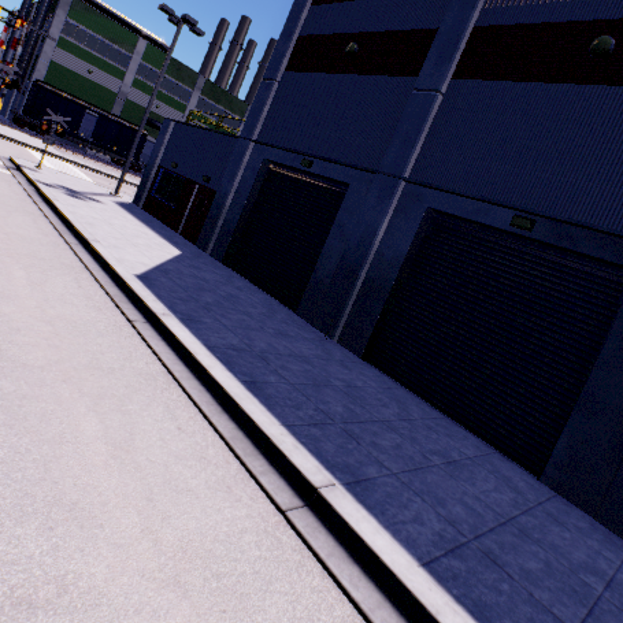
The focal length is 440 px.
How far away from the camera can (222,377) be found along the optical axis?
709 cm

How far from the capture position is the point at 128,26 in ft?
161

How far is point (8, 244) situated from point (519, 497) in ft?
37.3

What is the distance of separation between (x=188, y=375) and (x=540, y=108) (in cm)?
941

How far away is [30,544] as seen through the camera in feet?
11.9

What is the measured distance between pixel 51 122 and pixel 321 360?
156ft

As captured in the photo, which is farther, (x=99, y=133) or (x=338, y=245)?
(x=99, y=133)

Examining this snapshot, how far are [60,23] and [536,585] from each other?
195 feet

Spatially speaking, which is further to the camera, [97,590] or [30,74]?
[30,74]

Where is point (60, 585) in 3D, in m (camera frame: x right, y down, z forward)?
(-1.75, 1.90, 3.41)

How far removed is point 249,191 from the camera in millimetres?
16892

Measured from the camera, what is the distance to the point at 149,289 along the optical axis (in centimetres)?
1005

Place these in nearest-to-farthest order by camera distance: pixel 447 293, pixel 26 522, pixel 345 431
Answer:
pixel 26 522 → pixel 345 431 → pixel 447 293

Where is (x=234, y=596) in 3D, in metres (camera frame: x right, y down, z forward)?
(-0.61, 2.30, 3.87)

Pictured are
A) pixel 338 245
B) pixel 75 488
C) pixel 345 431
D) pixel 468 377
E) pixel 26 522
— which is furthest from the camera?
pixel 338 245

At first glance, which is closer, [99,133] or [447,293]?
[447,293]

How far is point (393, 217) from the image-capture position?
11.9 metres

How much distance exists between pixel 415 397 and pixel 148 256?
8.56m

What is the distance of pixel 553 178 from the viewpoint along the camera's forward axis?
9.00 metres

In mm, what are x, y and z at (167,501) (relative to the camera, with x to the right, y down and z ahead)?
(-1380, 1821, 4570)

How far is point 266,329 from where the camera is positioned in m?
10.8

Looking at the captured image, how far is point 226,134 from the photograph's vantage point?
18.5 meters

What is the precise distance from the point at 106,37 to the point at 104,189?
35.2 meters
